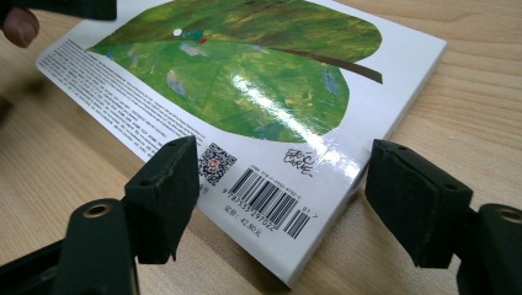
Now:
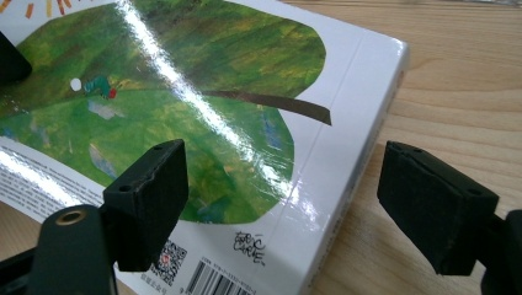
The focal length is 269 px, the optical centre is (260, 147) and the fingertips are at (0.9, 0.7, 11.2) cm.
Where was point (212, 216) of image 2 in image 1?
[267, 134]
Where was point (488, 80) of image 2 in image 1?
out of view
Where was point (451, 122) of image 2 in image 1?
[490, 70]
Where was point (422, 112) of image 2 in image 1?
[462, 60]
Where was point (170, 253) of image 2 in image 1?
[219, 159]
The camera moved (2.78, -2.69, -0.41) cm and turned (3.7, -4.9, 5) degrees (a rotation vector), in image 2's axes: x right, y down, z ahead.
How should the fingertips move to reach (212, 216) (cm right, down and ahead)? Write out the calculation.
Same point in image 1: (267, 134)
Lens distortion: small
Corrected for the turn = (267, 134) rotated by (-3.7, 4.9, -5) degrees = (290, 150)
Shift in x = 290 − 212 = 78 px
Pixels from centre = 290 − 260 = 30 px
Depth = (focal length × move right − pixels from centre × move ahead) ÷ shift = (269 × 2.78 − 30 × (-0.41)) ÷ 78 = (747.82 − (-12.3)) ÷ 78 = 760.12 ÷ 78 = 9.7 cm
Right of the camera = (x − centre x) × depth ÷ focal length = (212 − 260) × 9.7 ÷ 269 = -1.7 cm
Down from the camera = (y − centre y) × depth ÷ focal length = (216 − 147) × 9.7 ÷ 269 = 2.5 cm
From the fingertips = (right, down, depth) − fingertips = (-1.7, 2.5, 9.7) − (0.9, 0.7, 11.2) = (-2.6, 1.8, -1.5) cm
Between the fingers? maybe
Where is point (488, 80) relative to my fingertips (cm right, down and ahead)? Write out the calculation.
Same point in image 1: out of view, so can't triangulate
Depth by eye ≈ 13.4 cm
Right of the camera ≈ 11.5 cm
Down from the camera ≈ -3.4 cm
From the fingertips = (right, down, depth) − fingertips = (11.5, -3.4, 13.4) − (0.9, 0.7, 11.2) = (10.6, -4.1, 2.2) cm
Between the fingers? no
